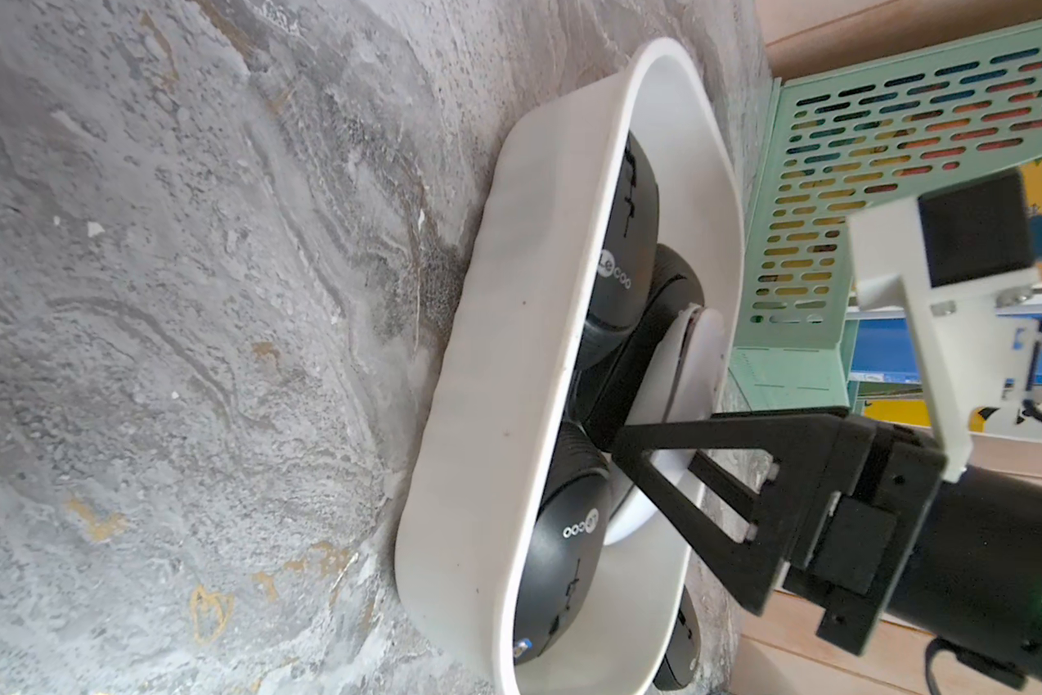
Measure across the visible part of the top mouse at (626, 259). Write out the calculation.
Physical size ≈ 8.0 cm
Opposite edges: (605, 356), (649, 162)
Apparent size = √((649 - 605)² + (356 - 162)²) = 199 px
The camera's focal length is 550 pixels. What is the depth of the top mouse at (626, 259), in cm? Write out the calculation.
Distance = focal length · physical size / apparent size = 550 · 8.0 / 199 = 22.1 cm
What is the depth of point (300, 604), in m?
0.186
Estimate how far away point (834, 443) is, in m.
0.173
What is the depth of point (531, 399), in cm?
17.5
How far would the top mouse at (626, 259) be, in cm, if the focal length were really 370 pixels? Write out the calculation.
Distance = focal length · physical size / apparent size = 370 · 8.0 / 199 = 14.9 cm
